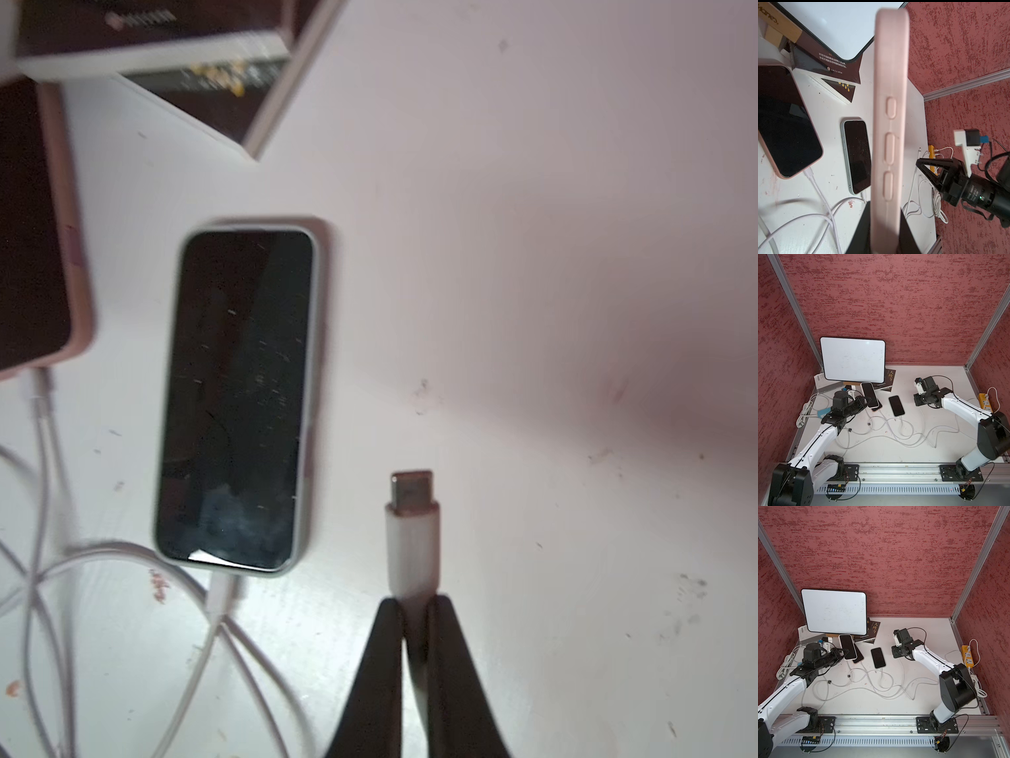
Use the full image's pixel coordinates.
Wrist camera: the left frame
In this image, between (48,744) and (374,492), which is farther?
(48,744)

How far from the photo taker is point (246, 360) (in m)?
0.214

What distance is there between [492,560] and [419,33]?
0.769 ft

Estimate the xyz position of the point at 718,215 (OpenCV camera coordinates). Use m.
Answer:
(0.144, -0.065, 0.177)

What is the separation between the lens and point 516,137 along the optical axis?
0.657 ft

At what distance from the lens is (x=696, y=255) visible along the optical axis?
0.584 ft

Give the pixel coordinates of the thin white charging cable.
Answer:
(414, 551)

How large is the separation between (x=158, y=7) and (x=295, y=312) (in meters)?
0.150

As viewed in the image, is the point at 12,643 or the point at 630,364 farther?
the point at 12,643

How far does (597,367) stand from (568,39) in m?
0.143

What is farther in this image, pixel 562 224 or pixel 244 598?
pixel 244 598

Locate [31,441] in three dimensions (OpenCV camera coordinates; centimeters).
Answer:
(-18.2, 3.0, 24.8)

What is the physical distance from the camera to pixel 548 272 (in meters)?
0.193

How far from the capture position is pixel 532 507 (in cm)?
18.8

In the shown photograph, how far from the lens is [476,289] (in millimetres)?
200

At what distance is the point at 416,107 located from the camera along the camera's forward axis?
0.696 ft

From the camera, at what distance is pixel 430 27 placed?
0.213 meters

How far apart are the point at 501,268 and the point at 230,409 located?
0.459ft
